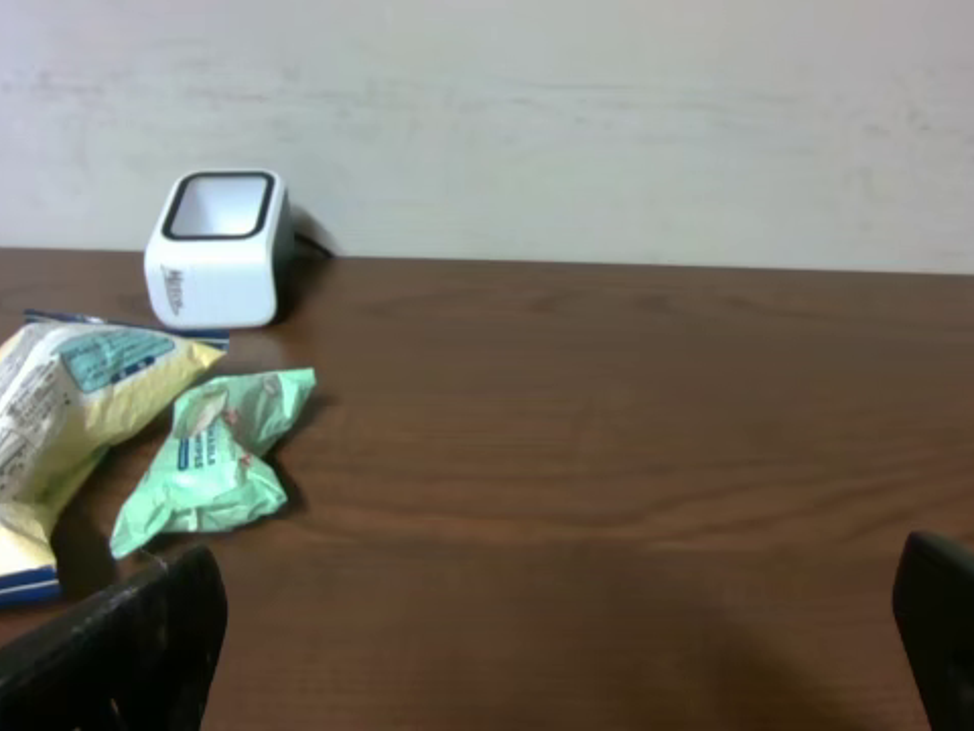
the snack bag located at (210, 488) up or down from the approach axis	Down.
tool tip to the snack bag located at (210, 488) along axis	7.0 in.
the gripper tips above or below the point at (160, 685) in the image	Above.
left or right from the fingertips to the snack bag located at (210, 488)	Left.
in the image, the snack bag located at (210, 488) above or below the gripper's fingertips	Above.
